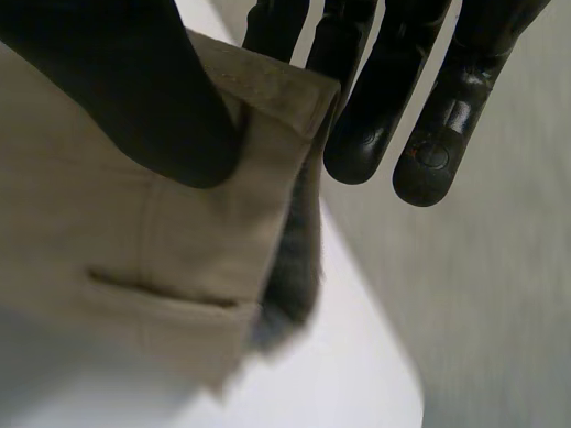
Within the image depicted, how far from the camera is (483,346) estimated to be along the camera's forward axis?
0.601 m

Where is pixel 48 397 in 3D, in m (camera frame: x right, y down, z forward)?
(-0.121, 0.094, 0.225)

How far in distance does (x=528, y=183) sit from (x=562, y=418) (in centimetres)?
31.7

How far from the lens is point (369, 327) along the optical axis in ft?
1.955

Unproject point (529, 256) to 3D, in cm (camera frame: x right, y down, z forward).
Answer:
(31.4, 5.5, 55.5)

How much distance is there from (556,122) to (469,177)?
0.119 m

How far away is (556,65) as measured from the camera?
19.80 inches

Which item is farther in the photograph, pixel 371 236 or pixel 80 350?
pixel 371 236

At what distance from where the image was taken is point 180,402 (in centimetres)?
28.9

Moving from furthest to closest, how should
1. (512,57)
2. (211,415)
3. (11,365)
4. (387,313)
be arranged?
(387,313) > (512,57) > (211,415) > (11,365)

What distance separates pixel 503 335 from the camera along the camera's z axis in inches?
23.12

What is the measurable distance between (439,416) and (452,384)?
5.7 cm

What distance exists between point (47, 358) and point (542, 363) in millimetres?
590

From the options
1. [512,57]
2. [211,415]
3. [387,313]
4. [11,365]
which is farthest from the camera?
[387,313]

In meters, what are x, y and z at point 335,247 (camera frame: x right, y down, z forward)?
(0.071, 0.047, 0.627)

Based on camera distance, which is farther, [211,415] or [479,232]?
[479,232]

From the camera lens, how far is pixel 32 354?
22.6 centimetres

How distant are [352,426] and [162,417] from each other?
24.8 centimetres

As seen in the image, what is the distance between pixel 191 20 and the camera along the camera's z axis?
586mm

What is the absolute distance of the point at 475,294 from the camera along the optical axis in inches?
23.28

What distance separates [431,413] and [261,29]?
657mm

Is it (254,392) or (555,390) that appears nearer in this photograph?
(254,392)

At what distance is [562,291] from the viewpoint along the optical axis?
1.796 feet
